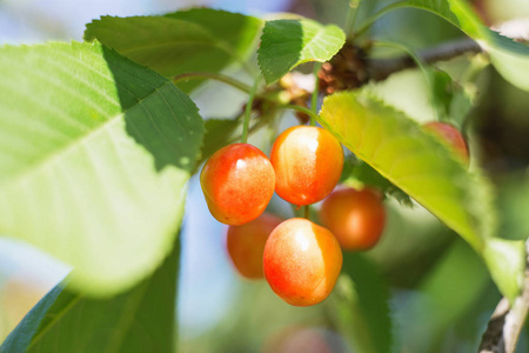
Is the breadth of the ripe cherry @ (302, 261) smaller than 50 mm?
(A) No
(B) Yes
B
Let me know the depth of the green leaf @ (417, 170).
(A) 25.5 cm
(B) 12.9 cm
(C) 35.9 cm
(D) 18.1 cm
D
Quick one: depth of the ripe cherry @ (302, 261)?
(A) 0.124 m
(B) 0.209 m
B
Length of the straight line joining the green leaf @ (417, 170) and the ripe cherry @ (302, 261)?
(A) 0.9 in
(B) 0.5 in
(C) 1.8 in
C
